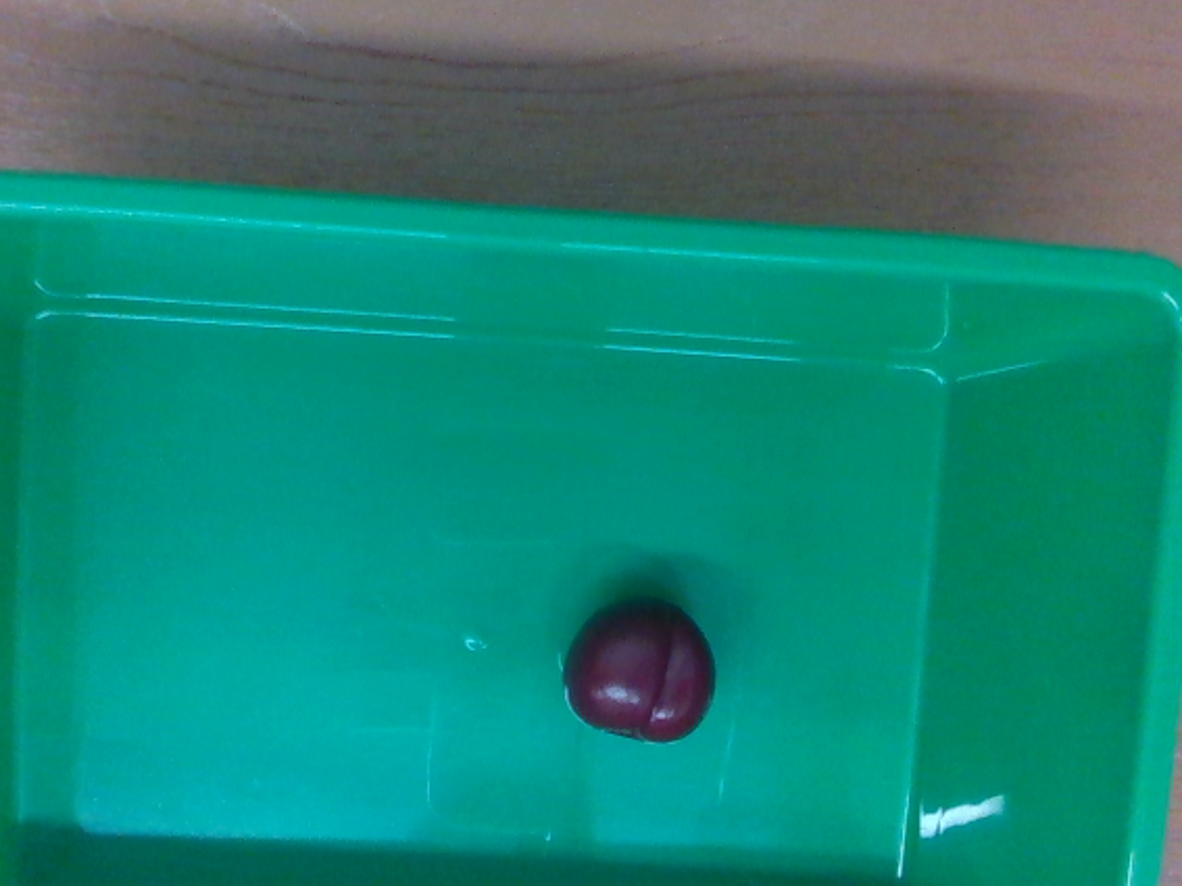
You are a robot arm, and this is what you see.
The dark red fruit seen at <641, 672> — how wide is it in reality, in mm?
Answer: 53 mm.
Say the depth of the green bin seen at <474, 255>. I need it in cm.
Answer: 35.4 cm.
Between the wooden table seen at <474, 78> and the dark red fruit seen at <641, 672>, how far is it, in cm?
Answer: 22.2 cm.
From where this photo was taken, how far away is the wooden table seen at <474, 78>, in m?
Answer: 0.462 m.
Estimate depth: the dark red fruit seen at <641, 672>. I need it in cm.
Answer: 44.7 cm.
